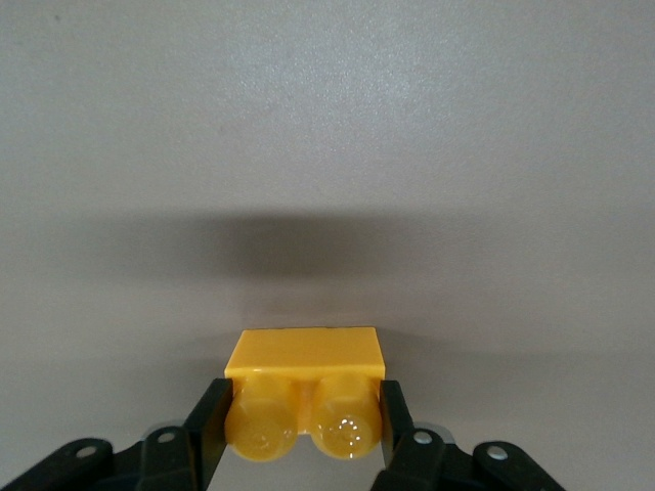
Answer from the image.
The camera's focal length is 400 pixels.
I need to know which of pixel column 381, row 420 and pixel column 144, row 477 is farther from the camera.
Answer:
That would be pixel column 381, row 420.
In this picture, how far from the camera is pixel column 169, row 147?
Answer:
Its depth is about 164 millimetres.
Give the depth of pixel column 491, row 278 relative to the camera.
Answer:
Pixel column 491, row 278 sits about 181 millimetres away.
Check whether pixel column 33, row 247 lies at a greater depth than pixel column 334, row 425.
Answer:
Yes
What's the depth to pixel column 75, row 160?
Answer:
Maybe 164 millimetres.
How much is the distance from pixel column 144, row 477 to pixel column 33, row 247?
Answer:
Straight line: 132 millimetres.
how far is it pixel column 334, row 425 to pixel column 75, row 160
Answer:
148 millimetres or so.
